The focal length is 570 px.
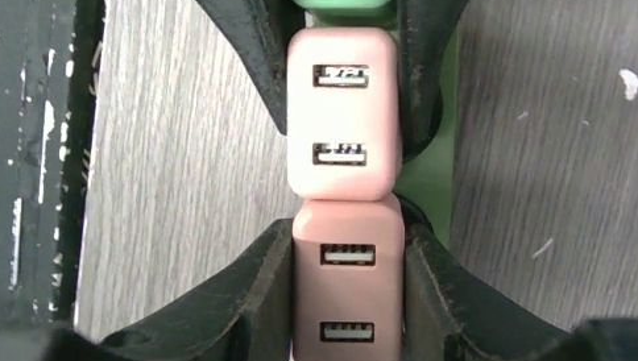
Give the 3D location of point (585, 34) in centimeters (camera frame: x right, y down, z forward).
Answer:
(9.1, -5.0, 18.6)

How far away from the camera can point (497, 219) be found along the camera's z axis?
0.666 feet

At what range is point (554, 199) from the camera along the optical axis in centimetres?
19.8

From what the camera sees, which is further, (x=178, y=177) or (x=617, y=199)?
(x=178, y=177)

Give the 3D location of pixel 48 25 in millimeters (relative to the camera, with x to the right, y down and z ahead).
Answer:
(-103, -59, 222)

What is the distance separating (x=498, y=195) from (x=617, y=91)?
54 millimetres

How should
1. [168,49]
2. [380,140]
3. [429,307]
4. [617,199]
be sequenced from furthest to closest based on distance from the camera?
1. [168,49]
2. [617,199]
3. [380,140]
4. [429,307]

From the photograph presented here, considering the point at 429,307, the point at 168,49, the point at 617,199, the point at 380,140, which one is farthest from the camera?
the point at 168,49

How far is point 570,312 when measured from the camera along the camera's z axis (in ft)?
0.669

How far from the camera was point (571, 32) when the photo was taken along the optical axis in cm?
18.7

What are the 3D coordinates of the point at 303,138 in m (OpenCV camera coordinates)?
(-0.003, -0.009, 0.130)

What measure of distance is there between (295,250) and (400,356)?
1.35 inches

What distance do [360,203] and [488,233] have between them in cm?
9.3

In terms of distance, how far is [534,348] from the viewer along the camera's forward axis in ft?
0.233

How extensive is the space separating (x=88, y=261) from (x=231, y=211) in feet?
0.212

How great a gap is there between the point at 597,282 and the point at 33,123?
22.3 cm

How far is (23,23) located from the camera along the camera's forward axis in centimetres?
22.3

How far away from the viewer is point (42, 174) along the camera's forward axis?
233mm

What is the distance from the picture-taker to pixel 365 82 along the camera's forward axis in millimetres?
127

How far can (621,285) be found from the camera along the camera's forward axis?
199 millimetres

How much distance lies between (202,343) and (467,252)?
15.2 cm

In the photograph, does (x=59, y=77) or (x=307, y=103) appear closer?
(x=307, y=103)
